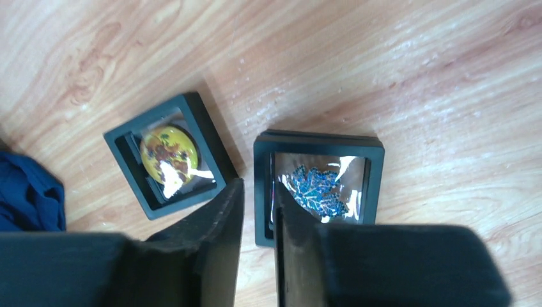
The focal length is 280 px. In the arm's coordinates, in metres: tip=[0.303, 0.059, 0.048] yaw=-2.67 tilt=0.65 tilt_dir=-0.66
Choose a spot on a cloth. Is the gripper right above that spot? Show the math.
Cloth: at (30, 188)
Spot straight below the gripper: (263, 178)
Error right in the image ~ -0.239 m
Error up in the image ~ -0.046 m
Image right, in the arm's axes = (cos(yaw), sin(yaw)) = (cos(-2.67), sin(-2.67)) = (-0.891, -0.454)
Image up, in the arm's axes = (-sin(yaw), cos(yaw)) = (0.454, -0.891)
Move = error right * image right + error up * image up = -0.239 * (-0.891, -0.454) + (-0.046) * (0.454, -0.891) = (0.192, 0.149) m
Target = tip + move = (0.303, 0.059) + (0.192, 0.149) = (0.495, 0.208) m
Length of the move = sqrt(0.192**2 + 0.149**2) = 0.243 m
Lined up (within 0.02 m)? 0.243 >= 0.02, so no
